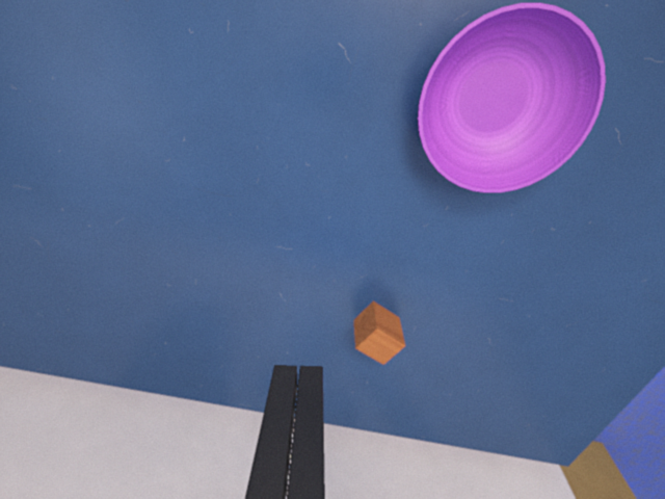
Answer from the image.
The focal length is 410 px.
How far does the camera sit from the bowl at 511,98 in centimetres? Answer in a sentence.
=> The estimated depth of the bowl at 511,98 from the camera is 36.8 cm.
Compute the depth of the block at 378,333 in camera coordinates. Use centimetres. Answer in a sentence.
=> The block at 378,333 appears at a camera distance of 44.7 cm.
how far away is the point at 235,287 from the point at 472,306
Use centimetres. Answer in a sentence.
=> A string stretched from the point at 472,306 to the point at 235,287 would measure 28.1 cm.
